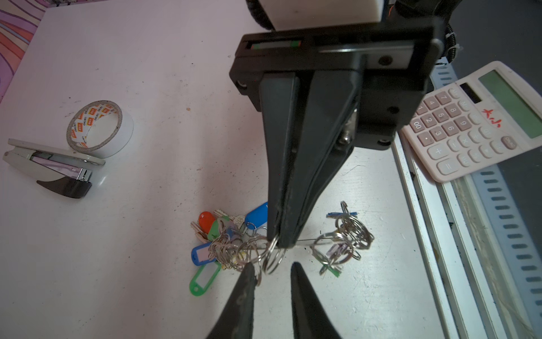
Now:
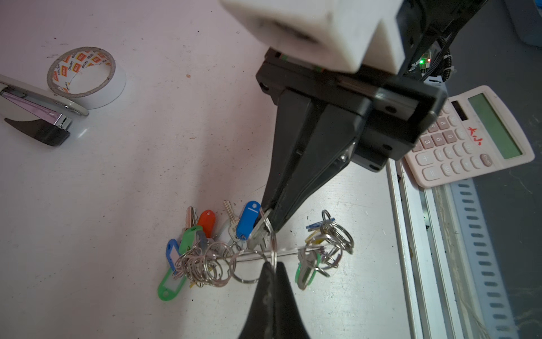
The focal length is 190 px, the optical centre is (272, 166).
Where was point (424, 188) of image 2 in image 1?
[442, 183]
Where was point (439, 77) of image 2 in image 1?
[444, 59]
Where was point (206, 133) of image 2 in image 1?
[211, 162]
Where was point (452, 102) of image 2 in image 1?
[461, 86]
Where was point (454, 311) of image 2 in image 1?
[493, 314]
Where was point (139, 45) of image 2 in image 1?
[141, 88]
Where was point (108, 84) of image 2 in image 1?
[118, 132]
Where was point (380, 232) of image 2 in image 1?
[399, 237]
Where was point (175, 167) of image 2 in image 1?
[186, 200]
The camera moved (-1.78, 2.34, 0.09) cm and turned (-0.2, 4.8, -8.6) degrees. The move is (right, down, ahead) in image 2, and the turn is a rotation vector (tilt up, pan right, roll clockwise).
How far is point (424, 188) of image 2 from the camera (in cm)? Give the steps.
In image 1: (442, 183)
Lens distortion: small
With the camera's turn undone = (442, 183) rotated by (0.2, -4.8, 8.6) degrees = (411, 204)
Shift in y = 204 - 188 = 16 px
Pixels from centre = 204 - 166 = 38 px
Depth = (focal length * move down - pixels from centre * move ahead) / shift = (190 * 2.34 - 38 * 0.09) / 16 = (444.6 - 3.42) / 16 = 441.18 / 16 = 27.6 cm
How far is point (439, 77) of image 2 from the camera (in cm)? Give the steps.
In image 1: (444, 59)
Lens distortion: small, but non-square pixels can throw off triangulation
Depth: about 35.3 cm
